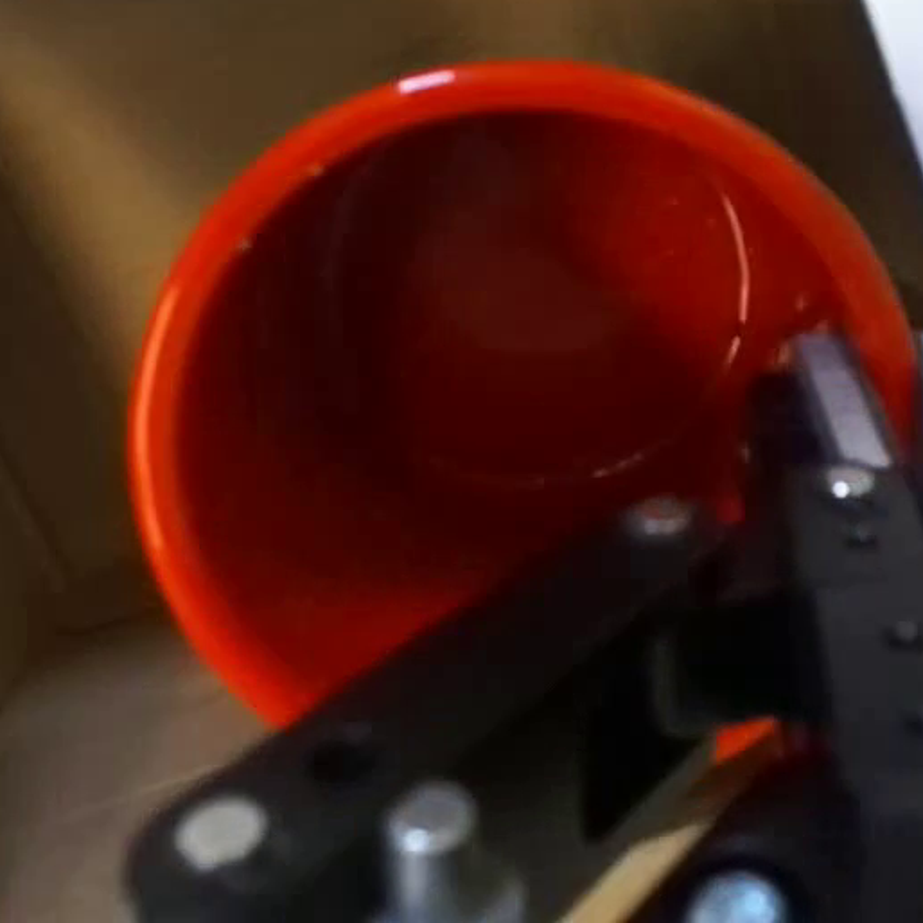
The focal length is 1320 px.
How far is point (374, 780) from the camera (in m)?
0.089
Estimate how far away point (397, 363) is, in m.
0.233
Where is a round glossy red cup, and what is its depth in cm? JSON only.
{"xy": [498, 279], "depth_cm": 23.1}
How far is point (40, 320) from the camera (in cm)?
32.8
